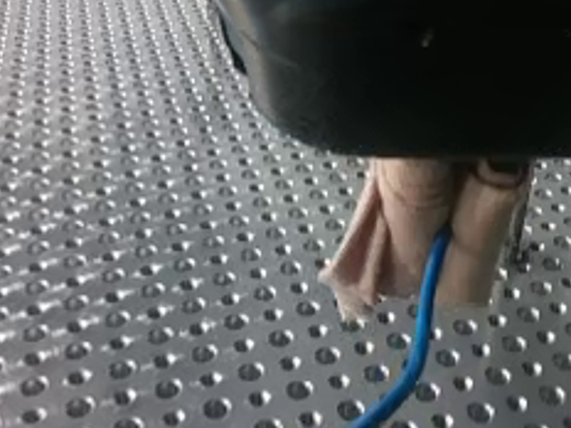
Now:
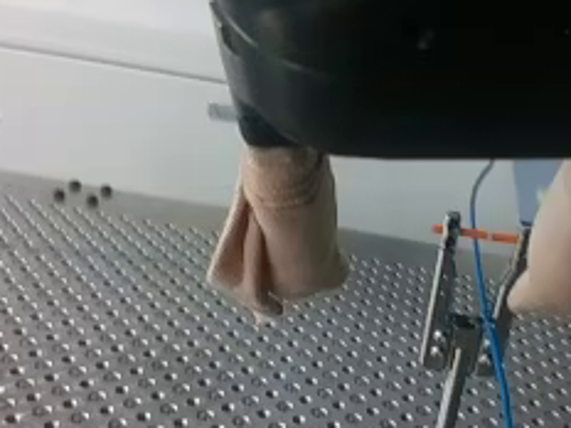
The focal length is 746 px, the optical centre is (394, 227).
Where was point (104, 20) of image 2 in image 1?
out of view
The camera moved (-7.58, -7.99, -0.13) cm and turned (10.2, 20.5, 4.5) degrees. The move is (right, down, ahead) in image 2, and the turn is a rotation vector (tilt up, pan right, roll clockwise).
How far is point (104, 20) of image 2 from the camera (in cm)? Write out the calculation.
Match in image 1: out of view, so can't triangulate
Depth ~ 116.7 cm
